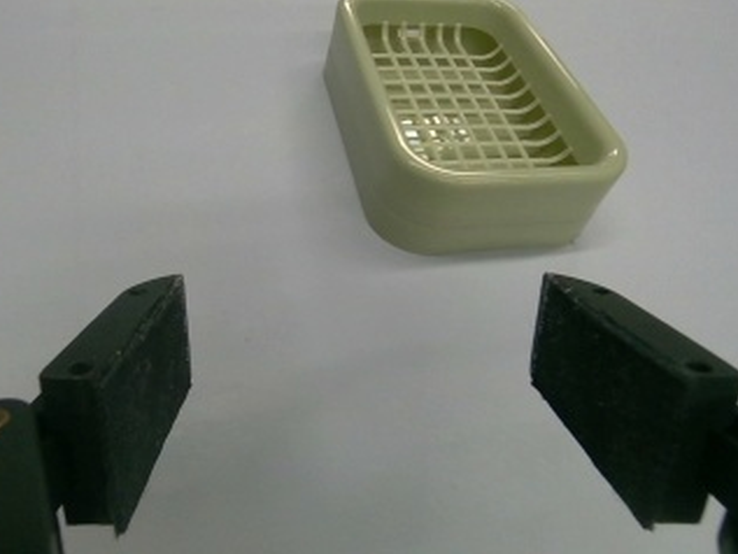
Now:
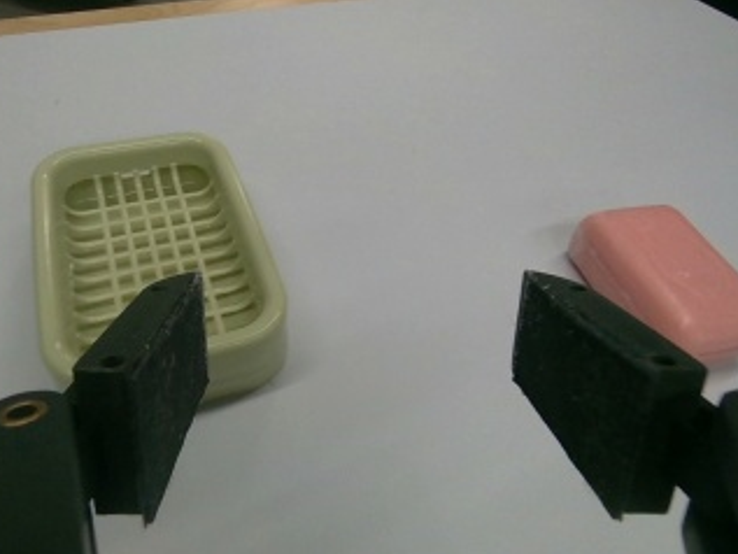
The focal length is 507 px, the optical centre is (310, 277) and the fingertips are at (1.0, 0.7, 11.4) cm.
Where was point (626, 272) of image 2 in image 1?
out of view
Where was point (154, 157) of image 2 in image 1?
[443, 12]
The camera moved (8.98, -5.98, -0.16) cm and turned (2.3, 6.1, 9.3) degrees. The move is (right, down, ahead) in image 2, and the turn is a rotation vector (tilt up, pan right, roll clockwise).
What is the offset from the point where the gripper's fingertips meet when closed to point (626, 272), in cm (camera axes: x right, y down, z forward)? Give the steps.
Same point in image 1: out of view, so can't triangulate
Depth ≈ 22.1 cm
Right of the camera = (x - centre x) × depth / focal length = (626 - 310) × 22.1 / 507 = 13.8 cm
Down from the camera = (y - centre y) × depth / focal length = (272 - 277) × 22.1 / 507 = -0.2 cm
Offset = (right, down, depth) - fingertips = (13.8, -0.2, 22.1) - (1.0, 0.7, 11.4) = (12.8, -0.9, 10.7) cm
Between the fingers? no
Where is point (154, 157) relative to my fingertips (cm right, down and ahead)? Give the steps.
Same point in image 1: (443, 12)
Lens distortion: small
Without the rotation = (443, 12) rotated by (-2.3, -6.1, -9.3) degrees = (344, 29)
Shift in x = 344 - 154 = 190 px
Pixels from centre = 344 - 310 = 34 px
Depth = (focal length × move right - pixels from centre × move ahead) / shift = (507 × 8.98 - 34 × (-0.16)) / 190 = (4552.86 - (-5.44)) / 190 = 4558.3 / 190 = 24.0 cm
Right of the camera = (x - centre x) × depth / focal length = (154 - 310) × 24.0 / 507 = -7.4 cm
Down from the camera = (y - centre y) × depth / focal length = (157 - 277) × 24.0 / 507 = -5.7 cm
Offset = (right, down, depth) - fingertips = (-7.4, -5.7, 24.0) - (1.0, 0.7, 11.4) = (-8.4, -6.4, 12.6) cm
Between the fingers? no
